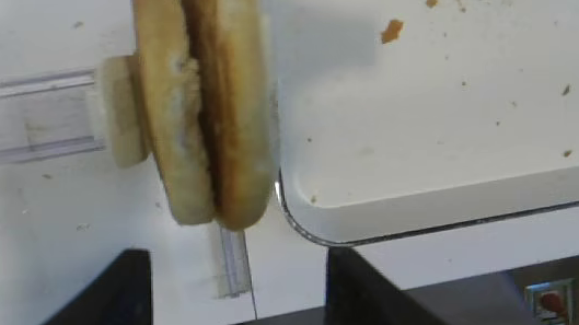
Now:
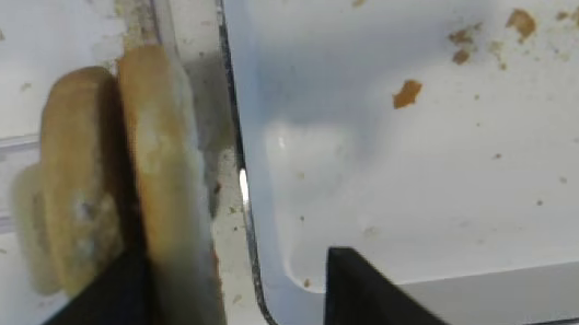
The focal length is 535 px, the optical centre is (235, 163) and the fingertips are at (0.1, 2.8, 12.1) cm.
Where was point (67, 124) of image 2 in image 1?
[160, 5]
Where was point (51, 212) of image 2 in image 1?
[151, 68]
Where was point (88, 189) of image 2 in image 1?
[180, 49]
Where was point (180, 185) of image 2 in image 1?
[254, 36]
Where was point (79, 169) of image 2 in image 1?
[173, 33]
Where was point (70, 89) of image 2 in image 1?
out of view
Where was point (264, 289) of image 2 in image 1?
[284, 190]
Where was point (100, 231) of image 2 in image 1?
[188, 84]
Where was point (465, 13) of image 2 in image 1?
out of view
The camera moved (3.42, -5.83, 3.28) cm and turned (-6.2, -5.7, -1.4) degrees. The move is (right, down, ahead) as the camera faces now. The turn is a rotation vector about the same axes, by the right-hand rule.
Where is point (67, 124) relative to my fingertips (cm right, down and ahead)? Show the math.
Match in image 1: (160, 5)
Lens distortion: small
Corrected for the turn = (160, 5) rotated by (6.2, 5.7, 1.4) degrees = (217, -60)
Shift in y = -60 - 124 = -184 px
Pixels from centre = -60 - 163 = -223 px
Depth = (focal length · move down - pixels from centre · move ahead) / shift = (535 · (-5.83) - (-223) · 3.28) / (-184) = (-3119.05 - (-731.44)) / (-184) = -2387.61 / (-184) = 13.0 cm
Right of the camera = (x - centre x) · depth / focal length = (67 - 235) · 13.0 / 535 = -4.1 cm
Down from the camera = (y - centre y) · depth / focal length = (124 - 163) · 13.0 / 535 = -0.9 cm
Offset = (right, down, depth) - fingertips = (-4.1, -0.9, 13.0) - (0.1, 2.8, 12.1) = (-4.2, -3.7, 0.9) cm
Would closing now pinch that exact spot? no
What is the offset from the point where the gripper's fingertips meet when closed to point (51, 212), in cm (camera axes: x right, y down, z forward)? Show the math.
Match in image 1: (151, 68)
Lens distortion: small
Corrected for the turn = (151, 68) rotated by (6.2, 5.7, 1.4) degrees = (207, 7)
Shift in y = 7 - 212 = -205 px
Pixels from centre = 7 - 163 = -156 px
Depth = (focal length · move down - pixels from centre · move ahead) / shift = (535 · (-5.83) - (-156) · 3.28) / (-205) = (-3119.05 - (-511.68)) / (-205) = -2607.37 / (-205) = 12.7 cm
Right of the camera = (x - centre x) · depth / focal length = (51 - 235) · 12.7 / 535 = -4.4 cm
Down from the camera = (y - centre y) · depth / focal length = (212 - 163) · 12.7 / 535 = 1.2 cm
Offset = (right, down, depth) - fingertips = (-4.4, 1.2, 12.7) - (0.1, 2.8, 12.1) = (-4.5, -1.6, 0.6) cm
Would closing now pinch that exact spot? maybe
